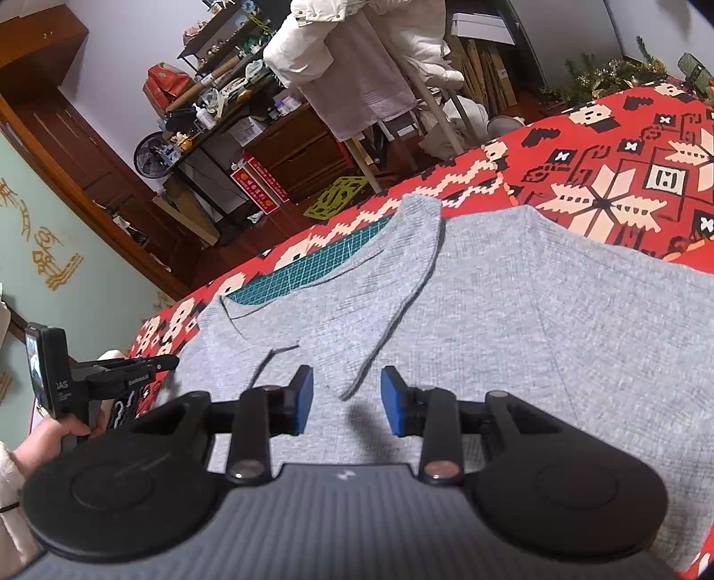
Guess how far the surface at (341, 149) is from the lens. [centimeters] It's about 166.1 cm away.
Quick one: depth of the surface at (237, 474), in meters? Depth: 0.054 m.
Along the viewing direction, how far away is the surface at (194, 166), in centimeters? That's 225.4 cm.
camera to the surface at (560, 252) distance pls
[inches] Around 6.6 in.
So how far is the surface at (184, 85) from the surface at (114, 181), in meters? Around 1.027 m.
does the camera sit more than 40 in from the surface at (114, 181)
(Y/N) Y
